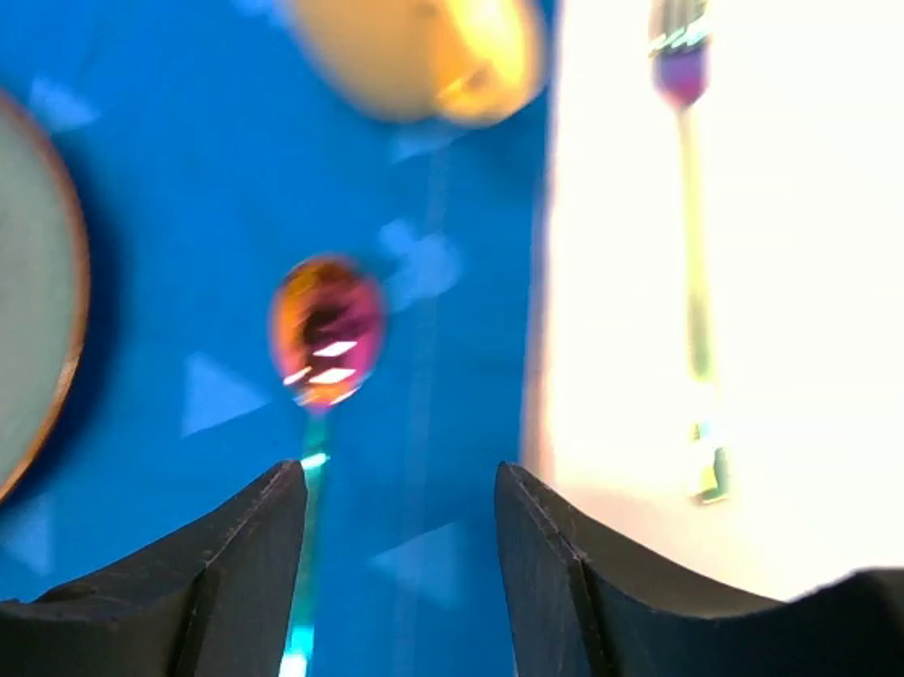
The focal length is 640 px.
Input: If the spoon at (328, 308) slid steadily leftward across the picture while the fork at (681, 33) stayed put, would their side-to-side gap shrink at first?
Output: no
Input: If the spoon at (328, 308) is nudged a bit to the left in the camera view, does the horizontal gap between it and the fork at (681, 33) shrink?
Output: no
